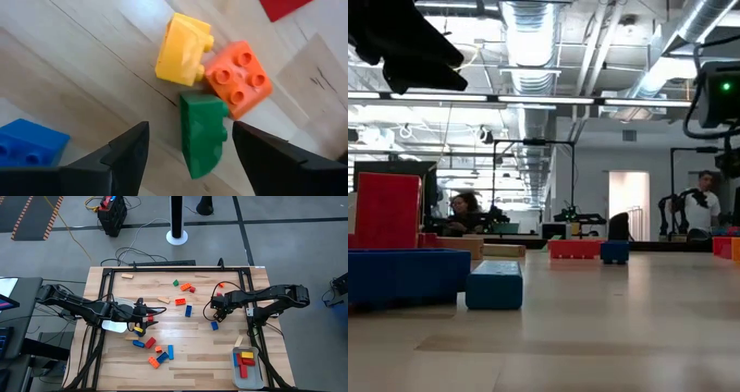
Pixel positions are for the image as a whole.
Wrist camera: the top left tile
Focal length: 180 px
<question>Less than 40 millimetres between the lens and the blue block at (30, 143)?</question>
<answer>no</answer>
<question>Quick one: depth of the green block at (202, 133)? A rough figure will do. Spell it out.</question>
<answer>ninety-nine millimetres</answer>
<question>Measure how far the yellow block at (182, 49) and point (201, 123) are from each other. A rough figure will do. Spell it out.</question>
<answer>forty-one millimetres</answer>
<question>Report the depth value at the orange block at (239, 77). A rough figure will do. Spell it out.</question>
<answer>one hundred six millimetres</answer>
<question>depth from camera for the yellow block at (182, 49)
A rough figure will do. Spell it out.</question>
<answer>eighty-seven millimetres</answer>
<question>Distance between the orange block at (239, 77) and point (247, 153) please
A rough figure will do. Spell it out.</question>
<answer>forty-four millimetres</answer>
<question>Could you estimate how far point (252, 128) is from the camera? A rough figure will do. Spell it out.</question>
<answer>ninety-three millimetres</answer>
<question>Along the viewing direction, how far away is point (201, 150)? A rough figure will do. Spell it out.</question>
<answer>one hundred one millimetres</answer>
